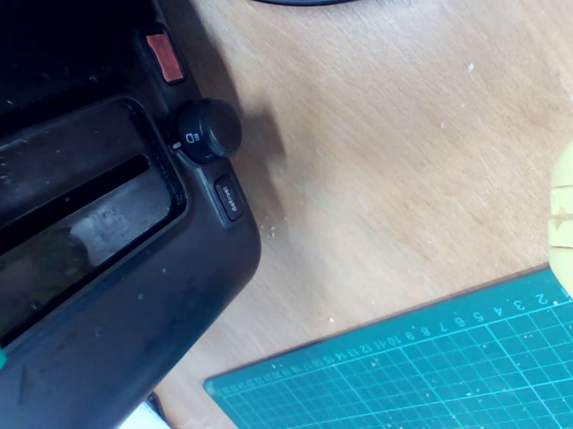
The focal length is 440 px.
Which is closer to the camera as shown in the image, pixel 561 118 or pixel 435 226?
pixel 561 118

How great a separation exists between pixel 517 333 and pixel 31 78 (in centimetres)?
31.4

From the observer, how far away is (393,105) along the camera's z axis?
26.5 centimetres

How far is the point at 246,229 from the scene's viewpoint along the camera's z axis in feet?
0.990

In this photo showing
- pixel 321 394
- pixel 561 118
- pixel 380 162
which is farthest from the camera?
pixel 321 394

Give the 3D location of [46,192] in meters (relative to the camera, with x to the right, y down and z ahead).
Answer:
(-0.101, -0.009, 0.193)

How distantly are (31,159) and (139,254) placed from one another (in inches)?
2.54

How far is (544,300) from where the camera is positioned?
10.77 inches

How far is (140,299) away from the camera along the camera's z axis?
0.739 feet

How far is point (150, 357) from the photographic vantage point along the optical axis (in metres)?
0.233

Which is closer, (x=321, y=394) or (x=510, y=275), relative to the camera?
(x=510, y=275)

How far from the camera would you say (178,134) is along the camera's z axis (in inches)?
9.89

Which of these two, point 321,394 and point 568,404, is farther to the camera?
point 321,394

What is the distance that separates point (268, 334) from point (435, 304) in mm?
176

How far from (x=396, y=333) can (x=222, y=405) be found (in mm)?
281

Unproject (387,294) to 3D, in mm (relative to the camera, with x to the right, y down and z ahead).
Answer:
(77, 61, 334)

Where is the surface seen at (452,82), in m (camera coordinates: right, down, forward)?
(0.092, -0.073, 0.244)

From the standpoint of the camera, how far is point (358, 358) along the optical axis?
1.252ft

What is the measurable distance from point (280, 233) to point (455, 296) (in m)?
0.141

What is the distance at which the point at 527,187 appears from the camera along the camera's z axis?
0.249m

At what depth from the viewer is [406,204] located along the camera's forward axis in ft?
0.954

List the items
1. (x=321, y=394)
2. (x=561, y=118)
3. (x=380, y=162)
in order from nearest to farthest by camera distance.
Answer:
1. (x=561, y=118)
2. (x=380, y=162)
3. (x=321, y=394)

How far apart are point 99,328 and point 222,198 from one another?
0.106 meters
